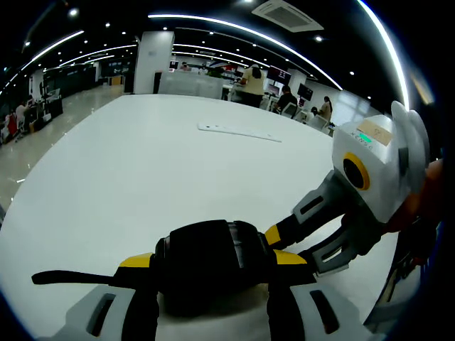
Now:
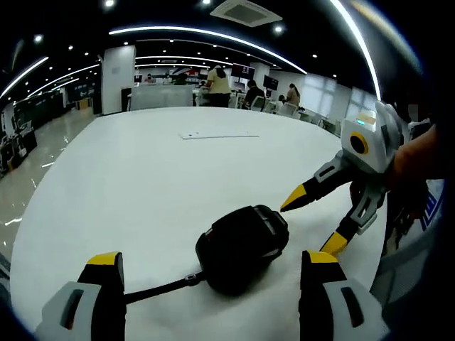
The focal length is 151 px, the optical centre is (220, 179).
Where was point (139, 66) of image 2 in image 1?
[177, 53]
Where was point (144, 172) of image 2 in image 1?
[151, 155]
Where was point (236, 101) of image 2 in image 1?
[268, 104]
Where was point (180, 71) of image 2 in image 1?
[217, 64]
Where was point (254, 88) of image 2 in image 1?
[288, 94]
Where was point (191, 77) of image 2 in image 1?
[227, 73]
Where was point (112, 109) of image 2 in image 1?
[144, 90]
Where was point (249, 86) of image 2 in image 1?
[284, 91]
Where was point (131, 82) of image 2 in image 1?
[166, 67]
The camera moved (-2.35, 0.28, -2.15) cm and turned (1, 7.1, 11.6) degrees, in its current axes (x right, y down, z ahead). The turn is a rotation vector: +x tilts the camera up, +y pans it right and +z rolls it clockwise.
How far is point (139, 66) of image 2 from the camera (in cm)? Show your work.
Same point in image 1: (177, 53)
Lens distortion: too large to triangulate
Depth by eye ≈ 449.5 cm
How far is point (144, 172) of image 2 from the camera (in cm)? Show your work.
Same point in image 1: (151, 155)
Lens distortion: too large to triangulate
Depth by eye ≈ 27.6 cm
